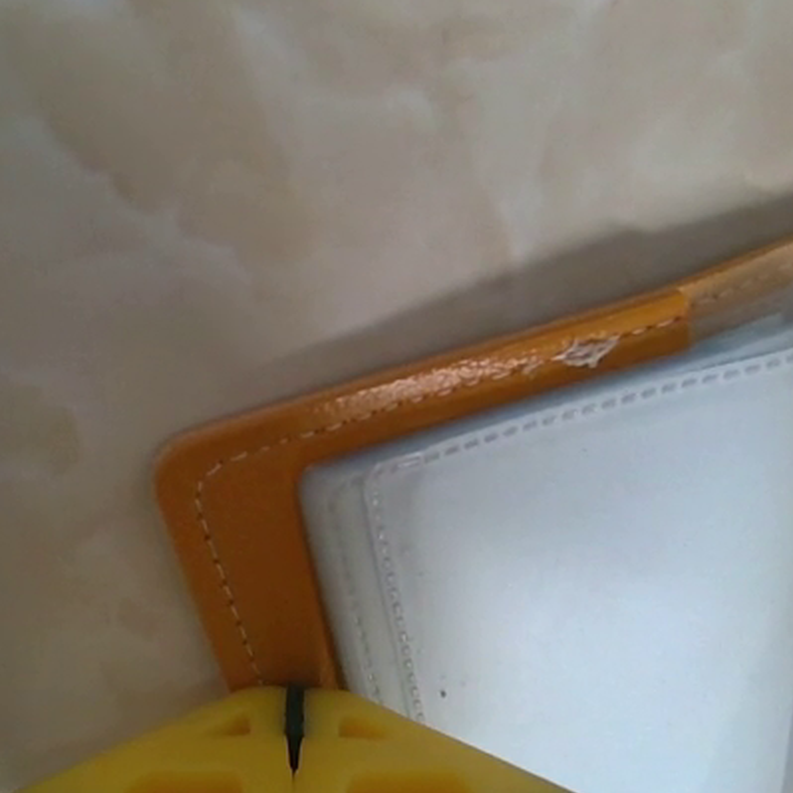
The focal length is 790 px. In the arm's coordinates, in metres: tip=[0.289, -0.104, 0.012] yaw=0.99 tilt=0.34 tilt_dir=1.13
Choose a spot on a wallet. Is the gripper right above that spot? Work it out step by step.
Wallet: at (617, 543)
Where the gripper would land: (287, 709)
Error right in the picture ≈ 0.037 m
Error up in the picture ≈ 0.022 m
Picture right, in the arm's axes = (cos(yaw), sin(yaw)) = (cos(0.99), sin(0.99)) = (0.549, 0.836)
Picture up, in the arm's axes = (-sin(yaw), cos(yaw)) = (-0.836, 0.549)
Move = error right * picture right + error up * picture up = 0.037 * (0.549, 0.836) + 0.022 * (-0.836, 0.549) = (0.002, 0.043) m
Goal = tip + move = (0.289, -0.104) + (0.002, 0.043) = (0.291, -0.061) m
Length of the move = sqrt(0.002^2 + 0.043^2) = 0.043 m
Lined up (within 0.02 m)? 0.043 >= 0.02, so no
